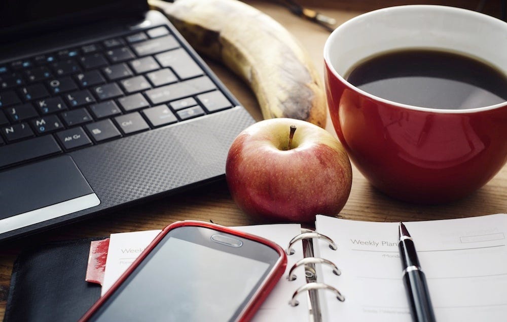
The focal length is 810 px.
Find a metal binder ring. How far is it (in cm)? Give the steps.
Location: (315, 287)
Opposite edges: (292, 294), (338, 290)
Size in pixels = sqrt((338 - 292)^2 + (294 - 290)^2) = 46 px
Actual size ≈ 2.2 cm
Depth = focal length * actual size / size in pixels = 810 * 2.2 / 46 = 38.7 cm
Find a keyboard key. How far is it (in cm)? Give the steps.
Location: (180, 90)
Opposite edges: (148, 97), (213, 82)
Size in pixels = sqrt((213 - 148)^2 + (97 - 82)^2) = 67 px
Actual size ≈ 4.2 cm
Depth = focal length * actual size / size in pixels = 810 * 4.2 / 67 = 50.8 cm
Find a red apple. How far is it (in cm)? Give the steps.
Location: (287, 171)
Opposite edges: (226, 163), (351, 180)
Size in pixels = sqrt((351 - 226)^2 + (180 - 163)^2) = 126 px
Actual size ≈ 6.6 cm
Depth = focal length * actual size / size in pixels = 810 * 6.6 / 126 = 42.4 cm
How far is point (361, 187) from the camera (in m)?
0.471
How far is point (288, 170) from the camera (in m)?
0.423
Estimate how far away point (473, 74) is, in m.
0.455
